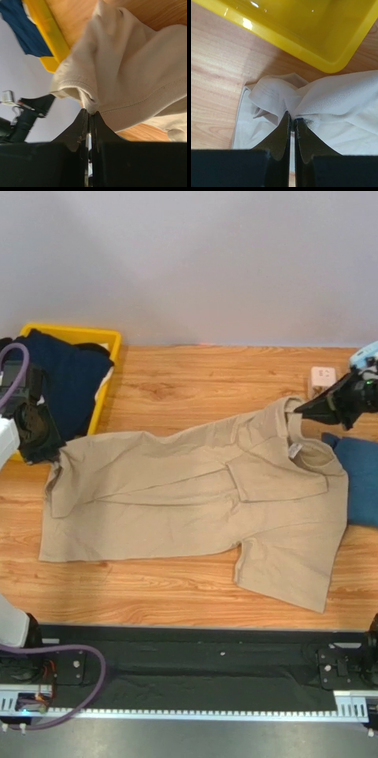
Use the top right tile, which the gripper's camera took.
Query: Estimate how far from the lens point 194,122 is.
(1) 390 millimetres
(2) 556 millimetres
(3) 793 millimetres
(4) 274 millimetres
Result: 4
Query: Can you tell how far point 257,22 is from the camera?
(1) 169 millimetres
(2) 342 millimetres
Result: 1
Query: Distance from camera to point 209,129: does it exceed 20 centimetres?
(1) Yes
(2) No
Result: 1
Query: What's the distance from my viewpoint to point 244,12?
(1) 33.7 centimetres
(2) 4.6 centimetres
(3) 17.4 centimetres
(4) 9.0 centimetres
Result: 3
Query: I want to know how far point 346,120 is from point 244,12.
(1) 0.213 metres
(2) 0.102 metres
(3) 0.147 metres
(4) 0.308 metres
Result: 1
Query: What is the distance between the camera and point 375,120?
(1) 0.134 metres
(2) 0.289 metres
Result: 2
